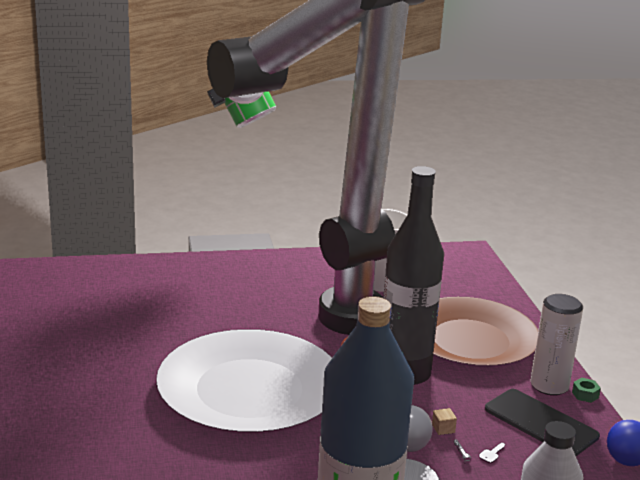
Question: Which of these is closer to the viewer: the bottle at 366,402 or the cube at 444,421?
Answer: bottle

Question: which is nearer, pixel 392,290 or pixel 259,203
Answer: pixel 392,290

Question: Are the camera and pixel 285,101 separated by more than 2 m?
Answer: yes

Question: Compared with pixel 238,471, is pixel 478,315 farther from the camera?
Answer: yes

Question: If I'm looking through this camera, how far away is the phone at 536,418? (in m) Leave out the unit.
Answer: 1.35

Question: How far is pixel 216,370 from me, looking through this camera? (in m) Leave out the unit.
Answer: 1.42

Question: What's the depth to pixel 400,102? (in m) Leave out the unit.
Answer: 5.61

